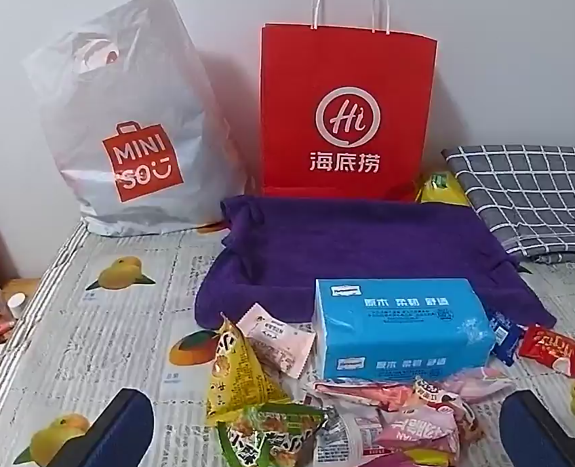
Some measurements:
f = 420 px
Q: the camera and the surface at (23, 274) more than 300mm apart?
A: Yes
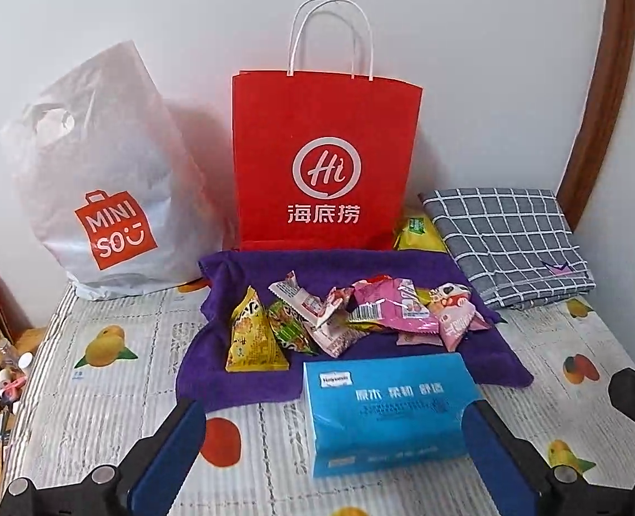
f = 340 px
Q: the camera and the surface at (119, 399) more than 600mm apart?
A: No
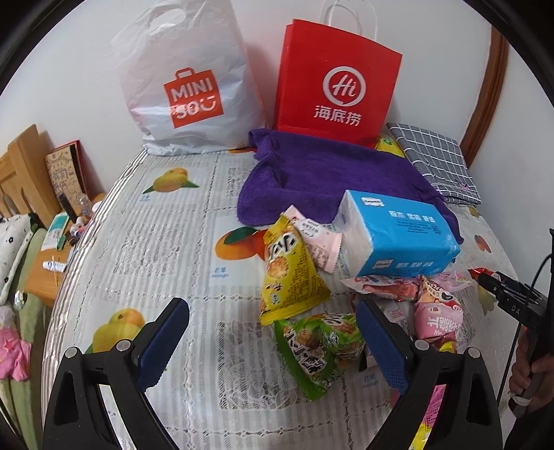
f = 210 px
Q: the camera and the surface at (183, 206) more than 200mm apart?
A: Yes
